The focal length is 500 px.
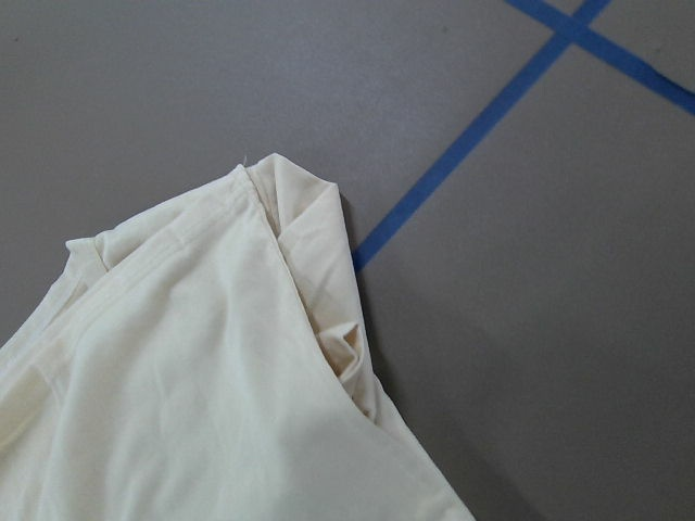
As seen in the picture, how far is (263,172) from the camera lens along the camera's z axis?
27.4cm

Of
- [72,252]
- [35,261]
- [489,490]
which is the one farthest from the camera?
[35,261]

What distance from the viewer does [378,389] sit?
0.234m

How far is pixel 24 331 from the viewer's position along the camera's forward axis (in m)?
0.309

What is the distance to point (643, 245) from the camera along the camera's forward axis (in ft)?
0.702

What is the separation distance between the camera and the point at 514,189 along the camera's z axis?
0.236 m

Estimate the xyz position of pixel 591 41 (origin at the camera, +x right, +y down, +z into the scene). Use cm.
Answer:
(11.5, -10.3, 23.8)

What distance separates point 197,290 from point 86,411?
94mm

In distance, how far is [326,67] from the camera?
0.283m

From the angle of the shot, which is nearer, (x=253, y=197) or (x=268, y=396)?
(x=268, y=396)

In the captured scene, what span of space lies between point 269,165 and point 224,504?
17.3 centimetres

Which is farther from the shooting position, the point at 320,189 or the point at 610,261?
the point at 320,189

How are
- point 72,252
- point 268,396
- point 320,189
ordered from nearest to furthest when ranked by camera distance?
point 268,396 → point 320,189 → point 72,252

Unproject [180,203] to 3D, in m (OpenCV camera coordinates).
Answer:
(-0.095, -0.031, 0.285)

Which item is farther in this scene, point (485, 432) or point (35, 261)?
point (35, 261)

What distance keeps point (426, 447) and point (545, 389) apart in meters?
0.059

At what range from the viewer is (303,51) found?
29.0 cm

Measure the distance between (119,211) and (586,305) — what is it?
26.5 centimetres

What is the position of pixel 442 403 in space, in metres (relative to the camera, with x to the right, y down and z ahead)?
(0.043, 0.066, 0.228)

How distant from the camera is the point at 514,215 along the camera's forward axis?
23.4 centimetres

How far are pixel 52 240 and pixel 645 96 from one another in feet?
1.126

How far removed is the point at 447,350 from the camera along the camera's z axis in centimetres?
23.2

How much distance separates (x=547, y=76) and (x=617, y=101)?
3.4 centimetres
